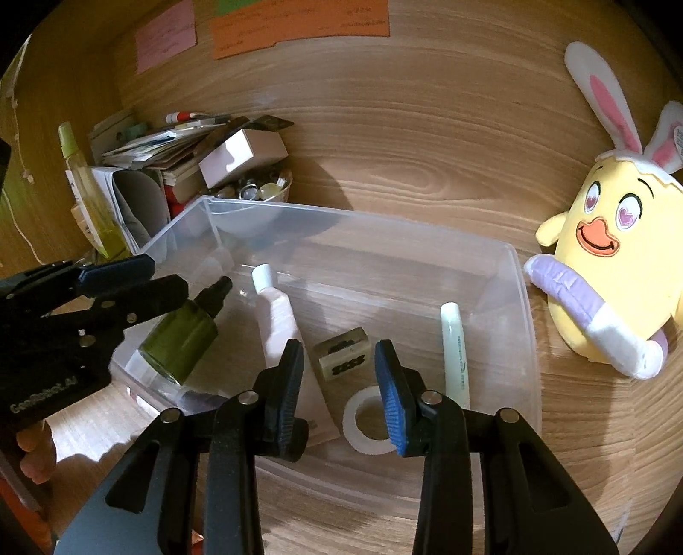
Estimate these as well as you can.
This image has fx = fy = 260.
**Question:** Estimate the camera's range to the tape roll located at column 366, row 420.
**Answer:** 145 millimeters.

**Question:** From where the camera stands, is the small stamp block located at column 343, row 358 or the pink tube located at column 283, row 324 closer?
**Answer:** The small stamp block.

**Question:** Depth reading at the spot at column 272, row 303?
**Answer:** 194 millimeters.

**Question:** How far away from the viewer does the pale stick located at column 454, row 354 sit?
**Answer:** 163 millimeters.

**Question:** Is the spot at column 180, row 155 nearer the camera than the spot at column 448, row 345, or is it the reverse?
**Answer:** The spot at column 448, row 345.

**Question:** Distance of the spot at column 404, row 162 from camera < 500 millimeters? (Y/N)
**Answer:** Y.

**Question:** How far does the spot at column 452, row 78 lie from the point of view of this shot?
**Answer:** 168 millimeters.

